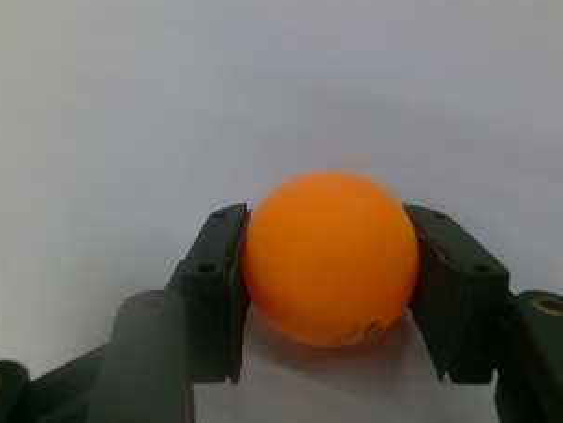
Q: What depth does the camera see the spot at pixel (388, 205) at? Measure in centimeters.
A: Its depth is about 7.7 cm.
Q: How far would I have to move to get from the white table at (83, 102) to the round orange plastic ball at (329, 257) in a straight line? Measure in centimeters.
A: Roughly 11.4 cm in a straight line.
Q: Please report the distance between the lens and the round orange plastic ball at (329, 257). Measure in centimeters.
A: The depth is 7.1 cm.
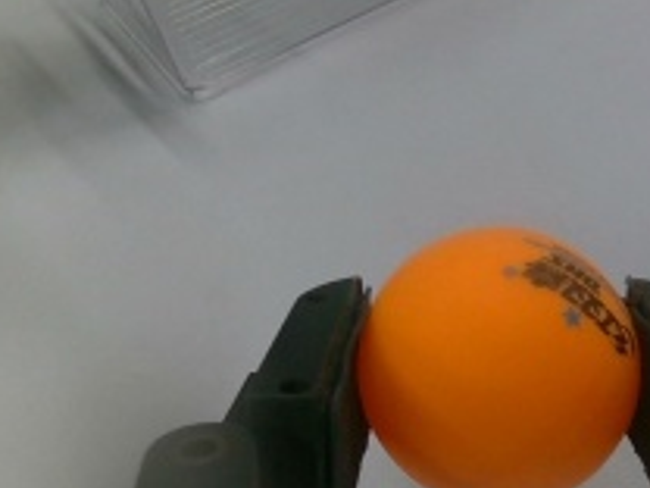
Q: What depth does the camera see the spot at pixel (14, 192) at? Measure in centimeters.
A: Its depth is about 28.9 cm.
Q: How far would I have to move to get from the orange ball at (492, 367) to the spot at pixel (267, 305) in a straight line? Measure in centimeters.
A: Roughly 14.3 cm in a straight line.
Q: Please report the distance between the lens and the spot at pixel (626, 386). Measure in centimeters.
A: The depth is 7.6 cm.
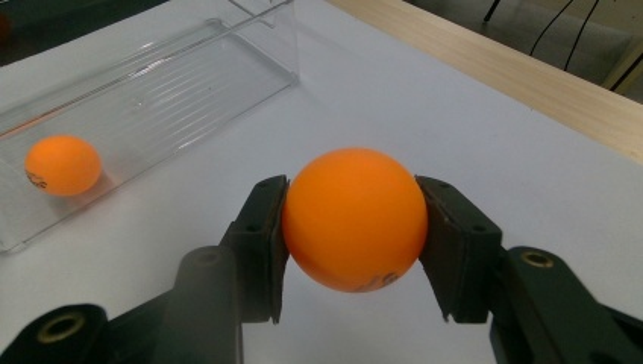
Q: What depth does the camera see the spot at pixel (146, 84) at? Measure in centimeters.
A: Its depth is about 30.5 cm.
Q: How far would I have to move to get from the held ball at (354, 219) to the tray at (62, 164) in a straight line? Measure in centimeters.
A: Roughly 21.4 cm in a straight line.
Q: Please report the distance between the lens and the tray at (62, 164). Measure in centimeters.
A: The depth is 20.5 cm.
